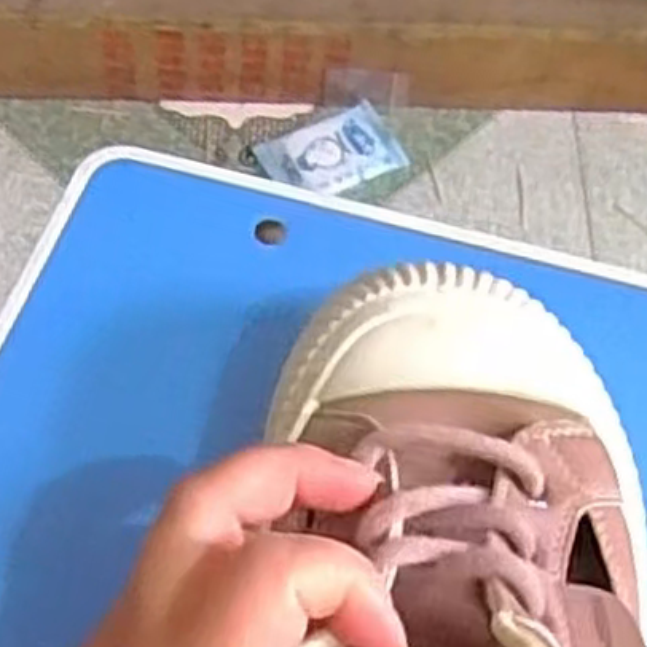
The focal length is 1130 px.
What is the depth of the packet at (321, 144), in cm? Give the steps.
Opposite edges: (269, 178), (389, 129)
Actual size ≈ 11.1 cm
Size in the image = sqrt((389 - 269)^2 + (178 - 129)^2) = 130 px
Depth = focal length * actual size / size in the image = 1130 * 11.1 / 130 = 96.5 cm
